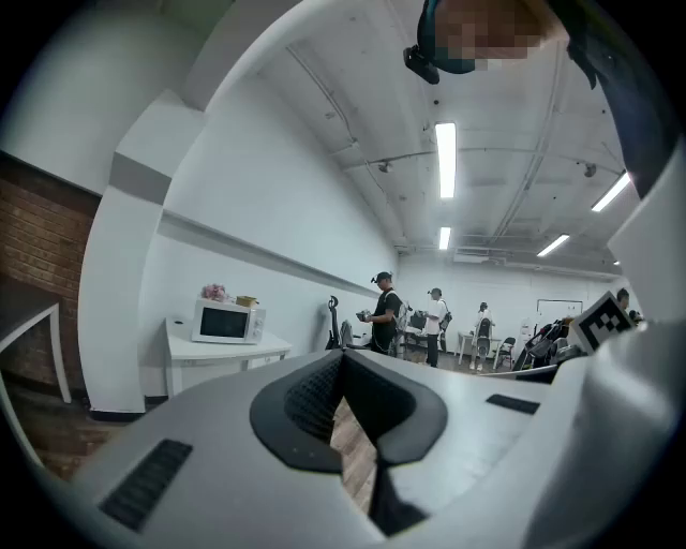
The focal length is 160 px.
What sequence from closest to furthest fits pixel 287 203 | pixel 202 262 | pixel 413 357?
pixel 202 262
pixel 287 203
pixel 413 357

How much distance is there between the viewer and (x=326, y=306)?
2494 millimetres

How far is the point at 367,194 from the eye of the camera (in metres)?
2.901

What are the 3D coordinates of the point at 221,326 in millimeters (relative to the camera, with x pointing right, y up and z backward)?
(-697, -316, -795)

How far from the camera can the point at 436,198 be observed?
2775 millimetres

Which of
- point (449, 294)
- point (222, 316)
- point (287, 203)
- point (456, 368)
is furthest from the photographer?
point (449, 294)

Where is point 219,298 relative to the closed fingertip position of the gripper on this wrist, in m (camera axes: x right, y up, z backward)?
(-0.721, -0.100, -0.704)

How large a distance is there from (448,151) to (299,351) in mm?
3019

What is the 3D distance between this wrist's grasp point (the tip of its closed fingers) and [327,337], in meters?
2.655

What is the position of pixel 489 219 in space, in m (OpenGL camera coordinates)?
(3.387, 1.218, -2.843)

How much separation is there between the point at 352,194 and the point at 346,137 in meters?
0.999

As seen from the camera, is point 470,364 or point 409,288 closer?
point 470,364

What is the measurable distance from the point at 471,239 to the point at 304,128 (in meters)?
4.862

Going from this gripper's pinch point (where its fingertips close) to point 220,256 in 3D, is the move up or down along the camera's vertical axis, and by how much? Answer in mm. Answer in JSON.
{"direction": "up", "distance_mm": 184}

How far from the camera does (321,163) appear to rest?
1.904m

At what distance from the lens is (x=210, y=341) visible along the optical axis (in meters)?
0.743

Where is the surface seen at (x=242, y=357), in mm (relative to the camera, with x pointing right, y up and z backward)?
(-569, -494, -793)

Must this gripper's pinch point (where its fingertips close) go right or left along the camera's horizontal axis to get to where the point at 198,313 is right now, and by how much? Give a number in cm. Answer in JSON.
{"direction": "left", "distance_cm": 78.8}

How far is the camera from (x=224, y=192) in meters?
1.005

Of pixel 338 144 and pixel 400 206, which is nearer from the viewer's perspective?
pixel 338 144

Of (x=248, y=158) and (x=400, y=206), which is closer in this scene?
(x=248, y=158)

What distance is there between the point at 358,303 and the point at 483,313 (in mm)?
2804

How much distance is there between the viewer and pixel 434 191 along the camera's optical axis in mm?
2587

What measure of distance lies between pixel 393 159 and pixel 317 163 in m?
0.997

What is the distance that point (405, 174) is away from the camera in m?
2.369

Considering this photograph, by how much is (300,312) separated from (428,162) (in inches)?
112.77

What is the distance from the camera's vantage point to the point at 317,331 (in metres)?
2.328
